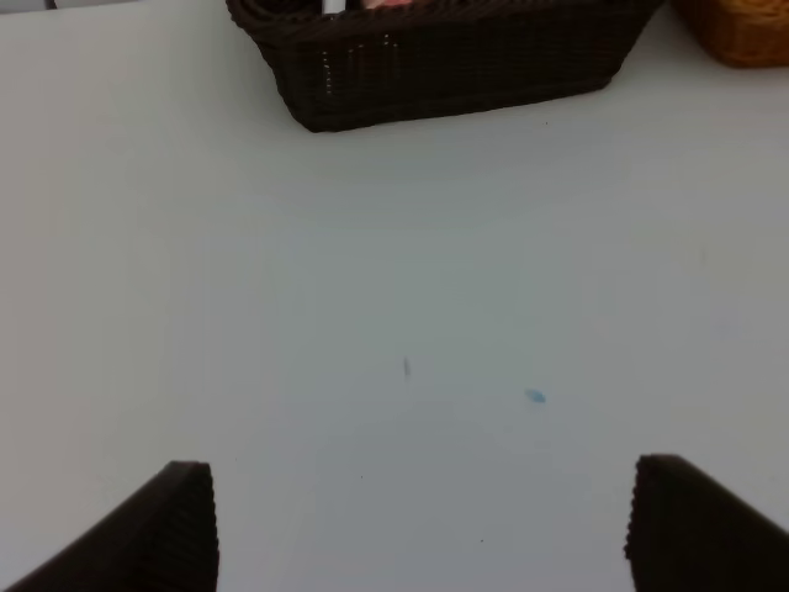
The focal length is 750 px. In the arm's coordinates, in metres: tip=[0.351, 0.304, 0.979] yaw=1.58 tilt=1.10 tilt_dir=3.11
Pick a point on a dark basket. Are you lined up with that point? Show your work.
Dark basket: at (428, 58)
Spot straight below the gripper: below the picture
Gap right in the picture ≈ 0.027 m
Gap up in the picture ≈ 0.376 m
Picture right, in the arm's axes = (cos(yaw), sin(yaw)) = (cos(1.58), sin(1.58)) = (-0.009, 1.000)
Picture up, in the arm's axes = (-sin(yaw), cos(yaw)) = (-1.000, -0.009)
Move = gap right · picture right + gap up · picture up = 0.027 · (-0.009, 1.000) + 0.376 · (-1.000, -0.009) = (-0.376, 0.024) m
New position = tip + move = (0.351, 0.304) + (-0.376, 0.024) = (-0.025, 0.328) m
Length of the move = √((-0.376)² + 0.024²) = 0.377 m
Lined up (within 0.02 m)? 0.377 ≥ 0.02, so no
